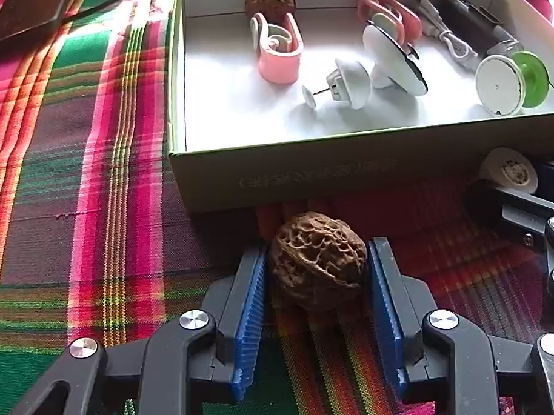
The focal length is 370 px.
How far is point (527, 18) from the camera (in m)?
0.231
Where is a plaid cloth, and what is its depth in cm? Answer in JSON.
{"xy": [43, 227], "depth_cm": 12.1}
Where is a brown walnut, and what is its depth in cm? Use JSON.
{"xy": [317, 259], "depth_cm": 10.4}
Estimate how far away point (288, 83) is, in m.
0.185
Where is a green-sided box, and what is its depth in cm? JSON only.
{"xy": [316, 169], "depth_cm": 12.8}
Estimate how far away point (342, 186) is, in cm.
14.2
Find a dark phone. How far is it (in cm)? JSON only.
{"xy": [29, 14], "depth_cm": 20.1}
